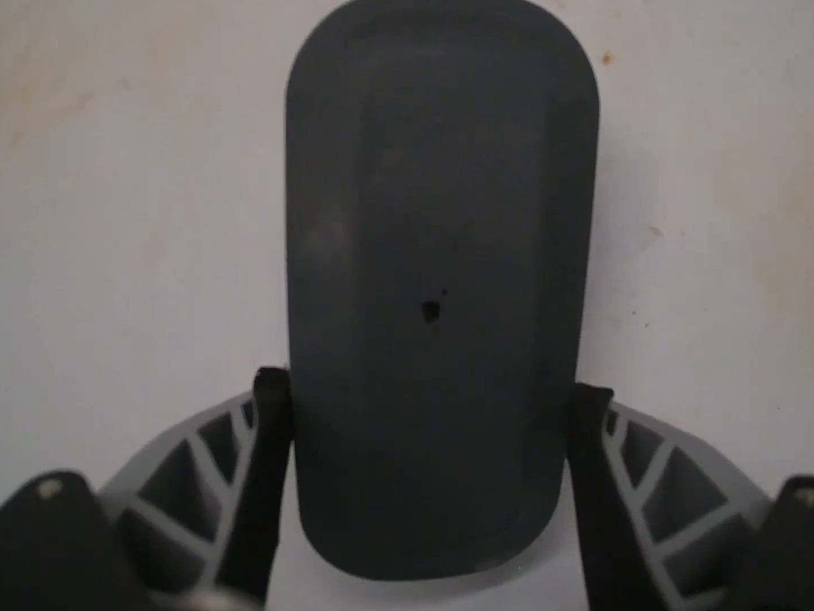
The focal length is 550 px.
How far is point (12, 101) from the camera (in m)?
0.106
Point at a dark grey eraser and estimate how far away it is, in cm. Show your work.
Location: (436, 252)
Edge pixels: (287, 283), (585, 283)
Size in the image = 585 − 287 = 298 px
True size ≈ 5.8 cm
Depth = focal length × true size / size in the image = 550 × 5.8 / 298 = 10.7 cm
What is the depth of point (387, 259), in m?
0.099
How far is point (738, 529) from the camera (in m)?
0.073
